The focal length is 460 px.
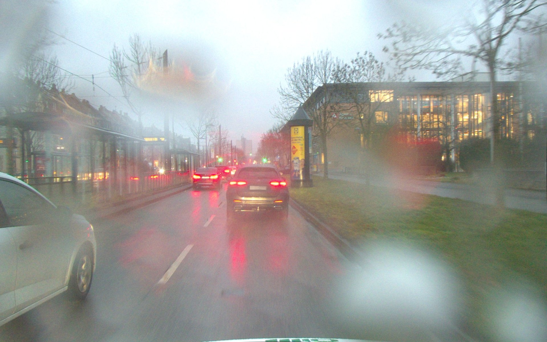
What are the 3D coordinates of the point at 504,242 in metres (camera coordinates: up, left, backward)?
(-1.20, -3.83, -7.78)

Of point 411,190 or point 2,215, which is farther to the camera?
point 411,190

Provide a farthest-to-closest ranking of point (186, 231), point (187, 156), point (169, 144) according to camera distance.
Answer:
point (187, 156) > point (169, 144) > point (186, 231)

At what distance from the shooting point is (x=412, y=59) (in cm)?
1443

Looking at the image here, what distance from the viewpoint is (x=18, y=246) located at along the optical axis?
383cm

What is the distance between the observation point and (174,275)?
261 inches

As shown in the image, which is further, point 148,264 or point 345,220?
point 345,220

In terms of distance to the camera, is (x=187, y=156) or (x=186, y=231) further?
(x=187, y=156)

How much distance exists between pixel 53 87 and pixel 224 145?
2890 cm

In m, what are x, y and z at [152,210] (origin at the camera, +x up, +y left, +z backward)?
(-1.45, 4.49, -16.45)

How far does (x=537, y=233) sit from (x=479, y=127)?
34.6 meters

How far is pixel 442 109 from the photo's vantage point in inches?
1648

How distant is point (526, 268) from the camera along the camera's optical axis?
6.11 m

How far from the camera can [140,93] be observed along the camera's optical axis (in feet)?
77.8

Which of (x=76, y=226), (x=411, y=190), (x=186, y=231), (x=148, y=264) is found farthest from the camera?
(x=411, y=190)

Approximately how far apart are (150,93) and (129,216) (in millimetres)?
10017

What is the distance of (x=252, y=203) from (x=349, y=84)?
13.4m

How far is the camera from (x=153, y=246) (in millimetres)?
8921

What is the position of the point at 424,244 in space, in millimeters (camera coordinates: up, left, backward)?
(-1249, -2499, -7858)

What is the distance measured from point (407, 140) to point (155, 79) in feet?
115

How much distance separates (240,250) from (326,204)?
16.2 ft

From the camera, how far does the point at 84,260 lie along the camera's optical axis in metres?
4.68

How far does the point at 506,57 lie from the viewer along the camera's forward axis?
11.7 m
